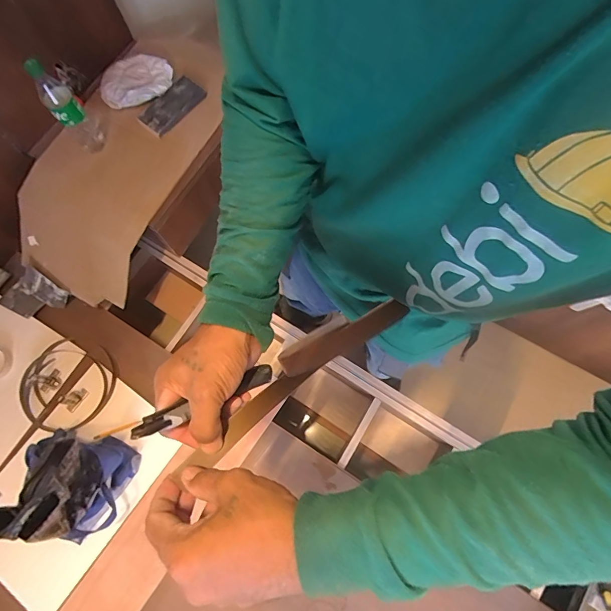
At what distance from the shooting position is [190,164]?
38.71 inches

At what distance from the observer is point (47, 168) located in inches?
38.88

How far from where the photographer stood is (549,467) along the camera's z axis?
23.1 cm

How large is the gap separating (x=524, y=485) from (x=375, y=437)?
0.897 m

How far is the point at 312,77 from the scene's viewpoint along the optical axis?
0.278 m

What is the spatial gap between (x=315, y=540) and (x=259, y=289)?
21.8 centimetres

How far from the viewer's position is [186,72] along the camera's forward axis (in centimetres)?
102.3

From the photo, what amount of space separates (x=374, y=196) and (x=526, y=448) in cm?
20.6

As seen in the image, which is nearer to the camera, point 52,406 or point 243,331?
point 243,331

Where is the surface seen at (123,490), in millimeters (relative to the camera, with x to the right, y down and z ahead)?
(-432, 439, 930)

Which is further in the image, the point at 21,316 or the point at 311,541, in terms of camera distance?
the point at 21,316

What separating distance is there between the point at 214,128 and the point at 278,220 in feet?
2.485

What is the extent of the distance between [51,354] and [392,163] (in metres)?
1.068

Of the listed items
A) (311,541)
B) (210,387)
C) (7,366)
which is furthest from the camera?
(7,366)

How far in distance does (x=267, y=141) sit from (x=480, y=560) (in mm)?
357

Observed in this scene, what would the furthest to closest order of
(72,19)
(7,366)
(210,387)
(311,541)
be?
(7,366)
(72,19)
(210,387)
(311,541)

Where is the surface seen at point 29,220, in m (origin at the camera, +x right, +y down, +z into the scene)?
(-0.710, -0.219, 1.008)

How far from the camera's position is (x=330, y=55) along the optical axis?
0.249 metres

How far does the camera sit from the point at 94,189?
0.968 m

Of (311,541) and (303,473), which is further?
(303,473)

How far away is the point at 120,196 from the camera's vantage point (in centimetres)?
96.6

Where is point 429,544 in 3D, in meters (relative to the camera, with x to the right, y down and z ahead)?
(0.074, 0.143, 0.235)

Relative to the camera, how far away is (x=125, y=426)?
982 mm
